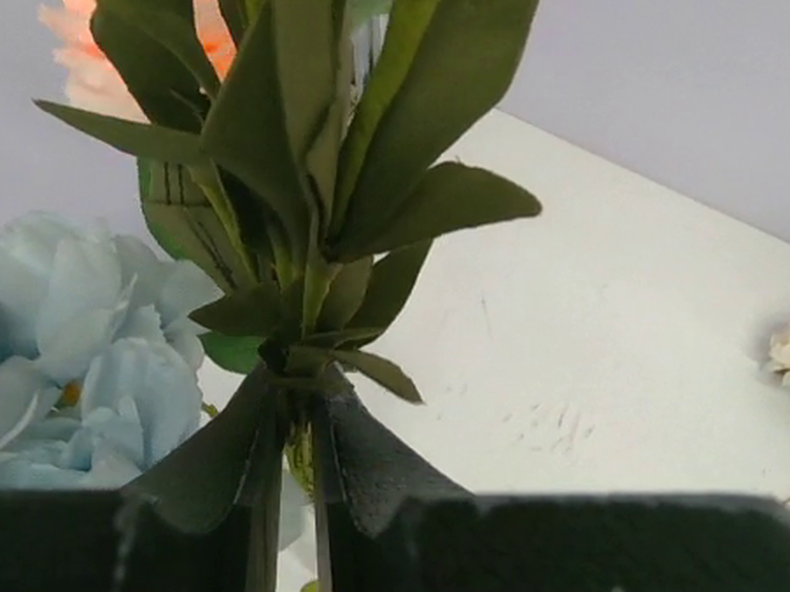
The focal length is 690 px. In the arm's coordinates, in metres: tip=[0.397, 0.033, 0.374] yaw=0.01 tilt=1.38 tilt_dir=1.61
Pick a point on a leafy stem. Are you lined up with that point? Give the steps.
Leafy stem: at (302, 140)
Spot straight below the gripper: (297, 370)
Gap right in the picture ≈ 0.010 m
Gap up in the picture ≈ 0.008 m
Picture right, in the arm's axes = (cos(yaw), sin(yaw)) = (cos(0.01), sin(0.01)) = (1.000, 0.010)
Picture up, in the arm's axes = (-sin(yaw), cos(yaw)) = (-0.010, 1.000)
Move = gap right × picture right + gap up × picture up = 0.010 × (1.000, 0.010) + 0.008 × (-0.010, 1.000) = (0.010, 0.008) m
New position = tip + move = (0.397, 0.033) + (0.010, 0.008) = (0.407, 0.041) m
Length of the move = √(0.010² + 0.008²) = 0.013 m
Lined up (within 0.02 m)? 0.013 < 0.02, so yes
